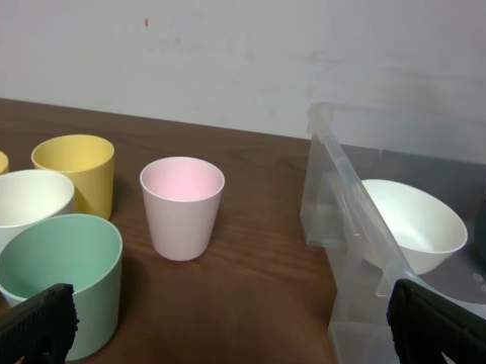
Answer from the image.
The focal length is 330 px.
How far sideways must you move the gripper to be aligned with the white cup near (26, 196), in centimetres? Tell me briefly. Close to 17.8 centimeters to the left.
How far sideways must you move the gripper to be aligned with the green cup near (65, 251), in centimetres? Tell me briefly. Close to 12.4 centimeters to the left.
How far sideways must you move the gripper to be aligned with the pink cup near (181, 180), in centimetres? Tell me briefly. Close to 4.6 centimeters to the left.
How far sideways must you move the gripper to be aligned with the container near (440, 153), in centimetres? Tell me briefly. Close to 24.8 centimeters to the right.
Forward gap along the gripper's axis between gripper tips and the pink cup near (181, 180), in centimetres? Tell me briefly. 23.7 centimeters ahead.
I want to know how far the white cup near (26, 196) is from the camera. In centimetres, please. Tell me briefly. Looks like 29.1 centimeters.
